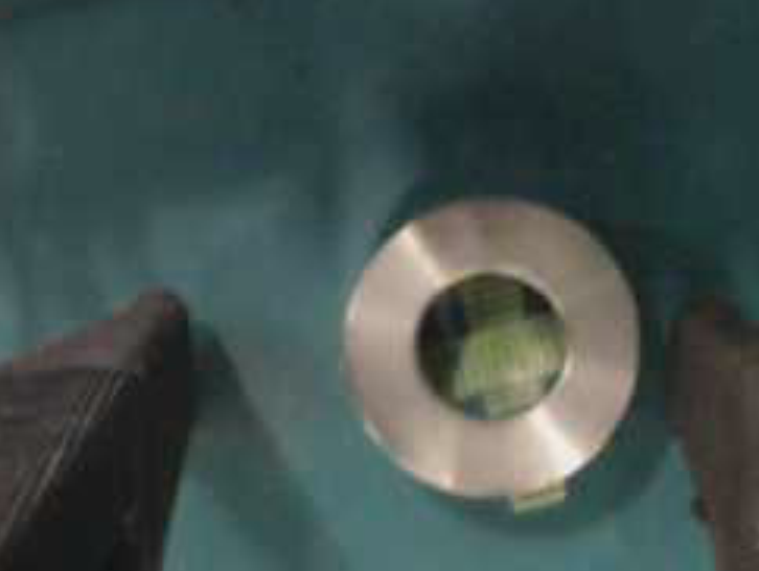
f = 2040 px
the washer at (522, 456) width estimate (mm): 24
